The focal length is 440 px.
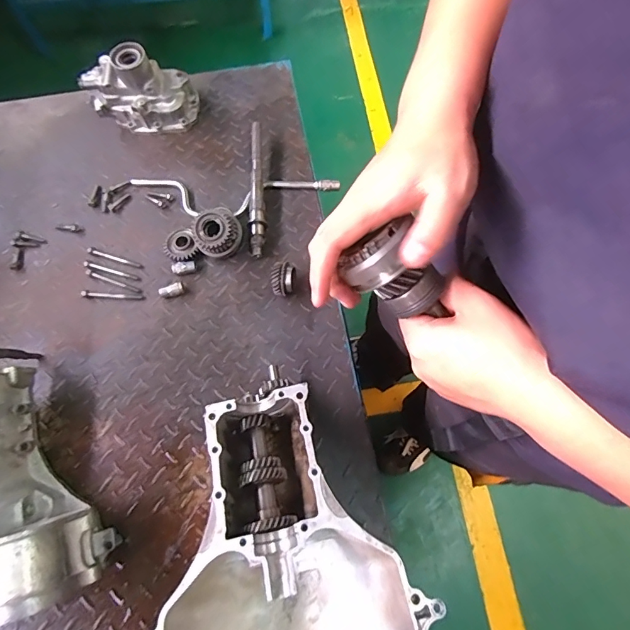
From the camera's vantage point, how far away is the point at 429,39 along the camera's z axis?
1.129ft

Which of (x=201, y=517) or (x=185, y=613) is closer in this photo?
(x=185, y=613)

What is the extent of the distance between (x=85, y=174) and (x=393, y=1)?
5.865 ft

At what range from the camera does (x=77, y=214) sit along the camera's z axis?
0.818 m

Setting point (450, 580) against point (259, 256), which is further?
point (450, 580)

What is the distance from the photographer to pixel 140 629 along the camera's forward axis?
0.578 m

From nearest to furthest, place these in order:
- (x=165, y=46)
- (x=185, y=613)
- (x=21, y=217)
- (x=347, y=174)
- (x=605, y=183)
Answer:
(x=605, y=183) → (x=185, y=613) → (x=21, y=217) → (x=347, y=174) → (x=165, y=46)

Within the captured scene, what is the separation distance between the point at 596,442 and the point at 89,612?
2.112 feet

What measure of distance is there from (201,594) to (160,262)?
515 millimetres

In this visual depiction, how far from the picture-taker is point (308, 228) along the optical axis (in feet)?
2.595

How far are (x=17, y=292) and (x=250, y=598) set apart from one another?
24.67 inches

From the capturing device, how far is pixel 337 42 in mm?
1976

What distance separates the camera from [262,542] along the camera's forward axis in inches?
20.26

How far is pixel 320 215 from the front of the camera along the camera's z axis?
0.803 metres

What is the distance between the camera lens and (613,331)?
0.232 metres

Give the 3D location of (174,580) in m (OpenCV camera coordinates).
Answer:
(-0.185, 0.347, 0.593)

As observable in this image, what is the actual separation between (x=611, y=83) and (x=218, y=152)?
0.775 m

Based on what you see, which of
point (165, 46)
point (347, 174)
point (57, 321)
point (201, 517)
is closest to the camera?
point (201, 517)

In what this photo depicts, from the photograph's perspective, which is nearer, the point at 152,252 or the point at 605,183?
the point at 605,183

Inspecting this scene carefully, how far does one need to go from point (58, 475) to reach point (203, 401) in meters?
0.223

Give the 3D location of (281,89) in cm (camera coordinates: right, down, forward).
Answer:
(-7.5, -49.6, 93.9)

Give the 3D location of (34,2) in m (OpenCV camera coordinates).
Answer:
(-1.083, -1.211, 1.639)

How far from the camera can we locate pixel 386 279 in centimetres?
30.2
